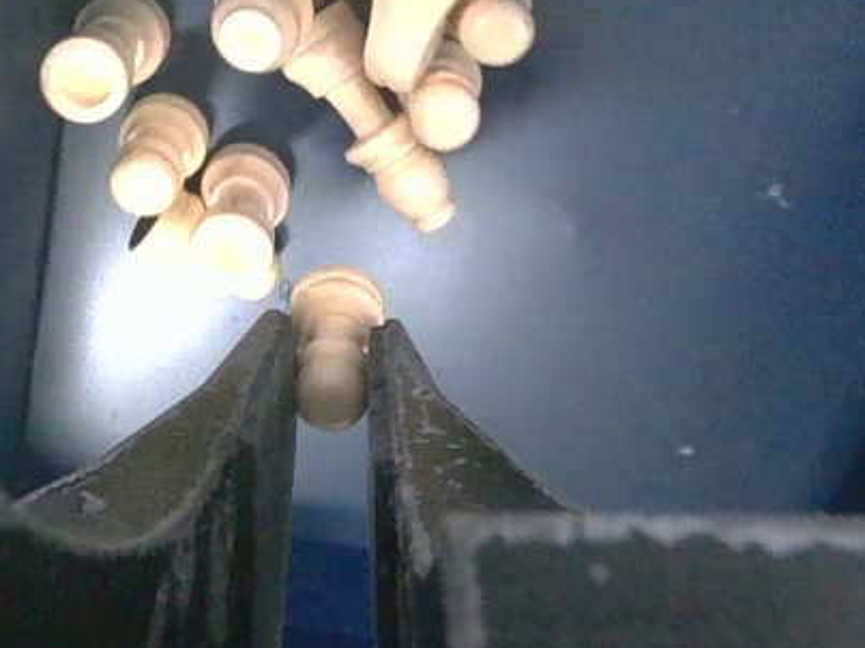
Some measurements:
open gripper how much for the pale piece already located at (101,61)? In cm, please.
Around 1.2 centimetres.

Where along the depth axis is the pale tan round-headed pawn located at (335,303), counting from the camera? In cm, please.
Around 14.3 centimetres.

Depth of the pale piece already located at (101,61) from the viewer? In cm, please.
Around 13.9 centimetres.

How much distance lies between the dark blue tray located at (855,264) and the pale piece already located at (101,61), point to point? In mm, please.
Around 151 millimetres.

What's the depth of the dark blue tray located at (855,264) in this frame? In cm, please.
Around 18.9 centimetres.

